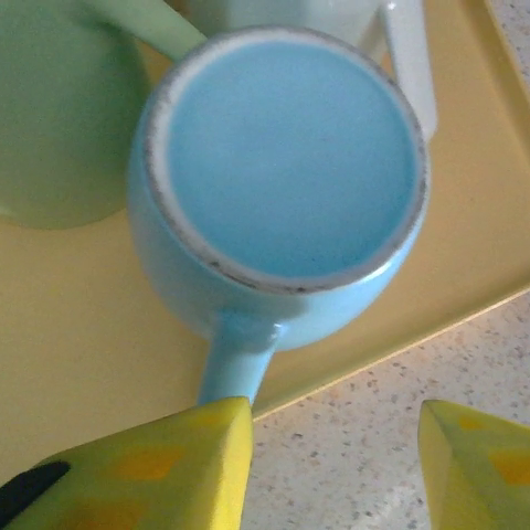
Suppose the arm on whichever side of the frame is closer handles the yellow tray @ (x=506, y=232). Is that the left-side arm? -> No.
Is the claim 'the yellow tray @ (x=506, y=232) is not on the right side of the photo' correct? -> No.
